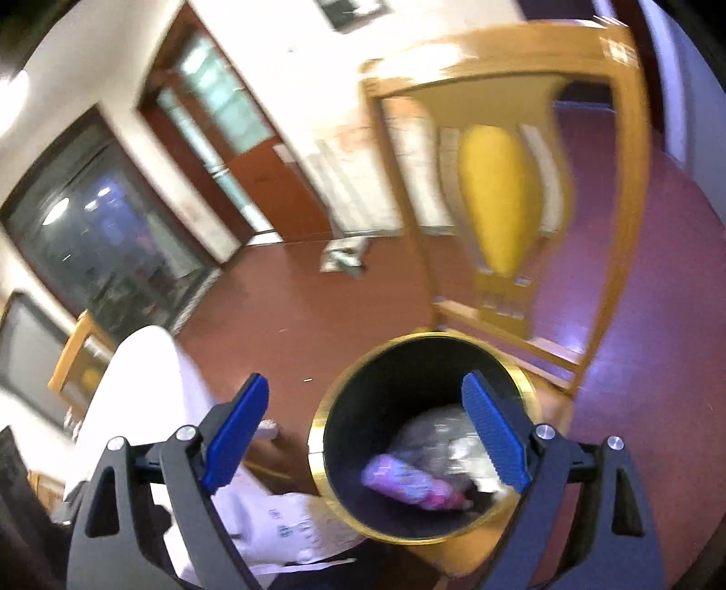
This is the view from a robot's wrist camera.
What depth does the camera see the gold-rimmed bin @ (318, 447) at?
[1] 0.30 m
[2] 0.50 m
[3] 0.82 m
[1] 0.30 m

The wooden chair @ (504, 191) is less than 0.4 m from camera, true?
[1] No
[2] Yes
[2] Yes

Is the distance from the camera to the spot at pixel (228, 274) greater than the distance to the spot at pixel (443, 290)?
[1] No
[2] Yes
[2] Yes

Guess how far the spot at pixel (203, 323) is from the lens.
[1] 1.07 m
[2] 4.58 m
[3] 2.21 m
[4] 9.50 m
[3] 2.21 m

Looking at this photo, what's the depth of the spot at pixel (263, 331)?
[1] 1.71 m
[2] 0.89 m
[1] 1.71 m

Which of the two, the spot at pixel (308, 170) or the spot at pixel (263, 198), is further from the camera?
[1] the spot at pixel (263, 198)
[2] the spot at pixel (308, 170)
[1] the spot at pixel (263, 198)

What's the depth to the spot at pixel (340, 184)?
[1] 1.54 m
[2] 0.83 m
[1] 1.54 m

